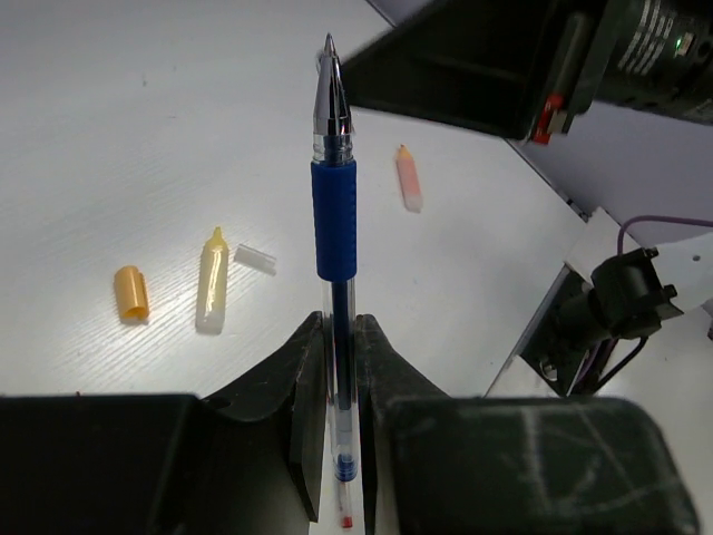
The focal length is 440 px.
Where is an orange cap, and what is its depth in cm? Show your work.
Position in the image: (129, 284)
Edge pixels: (126, 267), (135, 318)
Size in the image = √((135 - 126)² + (318 - 267)²) = 52 px
True size ≈ 4.3 cm
Distance from the camera = focal length × true size / size in the image = 440 × 4.3 / 52 = 36.4 cm
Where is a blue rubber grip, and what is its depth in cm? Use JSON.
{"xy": [332, 183], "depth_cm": 9.6}
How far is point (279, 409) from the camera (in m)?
0.07
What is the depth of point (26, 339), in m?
0.32
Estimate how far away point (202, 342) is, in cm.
37.4
